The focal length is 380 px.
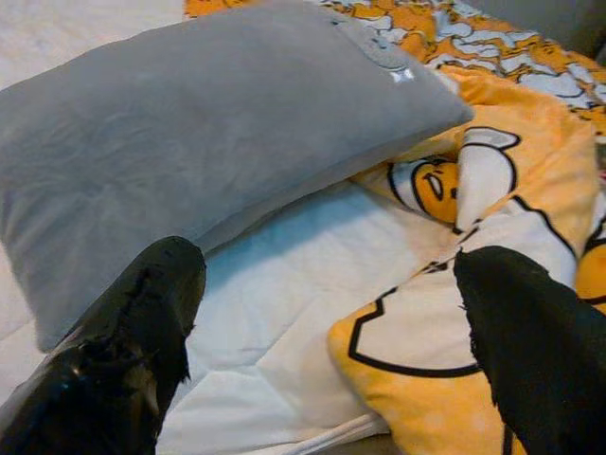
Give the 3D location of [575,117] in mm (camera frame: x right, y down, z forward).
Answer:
(278, -110, 388)

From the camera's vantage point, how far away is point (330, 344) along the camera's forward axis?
0.935 feet

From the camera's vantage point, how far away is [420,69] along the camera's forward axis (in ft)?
1.185

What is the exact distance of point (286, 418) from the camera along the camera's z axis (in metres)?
0.276

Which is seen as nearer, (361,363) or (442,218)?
(361,363)

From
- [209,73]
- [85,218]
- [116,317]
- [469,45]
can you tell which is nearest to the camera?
[116,317]

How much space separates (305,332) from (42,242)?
18.8cm

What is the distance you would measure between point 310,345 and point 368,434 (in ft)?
0.245

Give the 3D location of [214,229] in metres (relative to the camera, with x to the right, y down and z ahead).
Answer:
(-0.062, 0.003, 0.281)

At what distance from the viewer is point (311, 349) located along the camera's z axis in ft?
0.972

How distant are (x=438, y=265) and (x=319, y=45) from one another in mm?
205

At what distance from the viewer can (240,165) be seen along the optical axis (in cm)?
26.9

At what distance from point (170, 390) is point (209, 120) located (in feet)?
0.713

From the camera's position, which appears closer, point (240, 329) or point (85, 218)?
point (85, 218)

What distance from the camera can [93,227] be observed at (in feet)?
0.763

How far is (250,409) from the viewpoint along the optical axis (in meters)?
0.273

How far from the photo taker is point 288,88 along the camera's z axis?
29.3cm

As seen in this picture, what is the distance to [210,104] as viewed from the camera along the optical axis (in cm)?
26.6

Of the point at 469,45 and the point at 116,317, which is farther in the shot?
the point at 469,45

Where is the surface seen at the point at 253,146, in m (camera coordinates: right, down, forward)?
(-0.033, -0.056, 0.274)

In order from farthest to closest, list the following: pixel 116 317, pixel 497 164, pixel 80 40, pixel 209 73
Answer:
pixel 80 40, pixel 497 164, pixel 209 73, pixel 116 317

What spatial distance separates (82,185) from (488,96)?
45.8 centimetres

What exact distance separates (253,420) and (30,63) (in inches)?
23.18
